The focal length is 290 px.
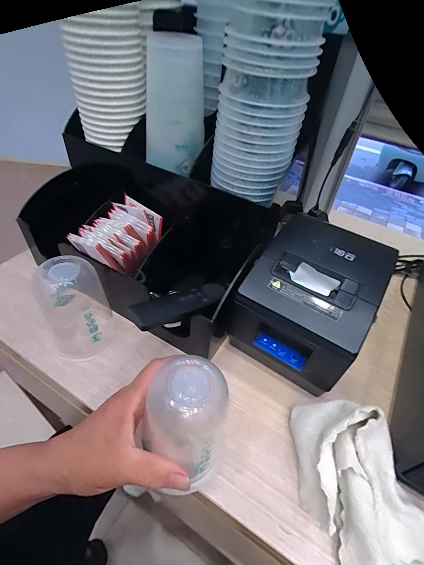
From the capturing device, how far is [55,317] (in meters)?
0.394

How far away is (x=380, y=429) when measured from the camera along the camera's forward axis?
10.61 inches

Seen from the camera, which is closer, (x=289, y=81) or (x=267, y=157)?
(x=289, y=81)

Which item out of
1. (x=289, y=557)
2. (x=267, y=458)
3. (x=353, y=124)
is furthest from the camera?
(x=353, y=124)

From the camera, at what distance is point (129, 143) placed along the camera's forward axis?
361 mm

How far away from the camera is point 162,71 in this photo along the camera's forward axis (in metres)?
0.308

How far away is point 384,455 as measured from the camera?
0.860 ft

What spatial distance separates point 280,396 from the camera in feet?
1.117

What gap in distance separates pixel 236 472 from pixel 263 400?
80mm

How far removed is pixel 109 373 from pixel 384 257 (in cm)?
33.9

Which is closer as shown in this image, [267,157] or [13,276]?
[267,157]

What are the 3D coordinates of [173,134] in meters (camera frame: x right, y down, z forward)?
(-0.044, -0.171, 0.340)

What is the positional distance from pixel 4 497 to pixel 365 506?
0.292m

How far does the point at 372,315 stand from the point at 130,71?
373 millimetres

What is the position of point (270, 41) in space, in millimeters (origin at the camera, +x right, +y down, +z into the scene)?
(45, -187, 228)

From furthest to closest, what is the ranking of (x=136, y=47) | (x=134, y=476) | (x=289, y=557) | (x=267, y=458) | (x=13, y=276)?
(x=13, y=276), (x=136, y=47), (x=267, y=458), (x=289, y=557), (x=134, y=476)

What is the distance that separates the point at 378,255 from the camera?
0.325 metres

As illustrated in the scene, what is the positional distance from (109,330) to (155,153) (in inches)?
9.07

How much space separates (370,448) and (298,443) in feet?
0.207

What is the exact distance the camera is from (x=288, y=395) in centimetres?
34.1

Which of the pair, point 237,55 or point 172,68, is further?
point 172,68

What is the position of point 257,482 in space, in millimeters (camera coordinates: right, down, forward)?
(43, 190, 280)

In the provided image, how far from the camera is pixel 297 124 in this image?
0.940ft
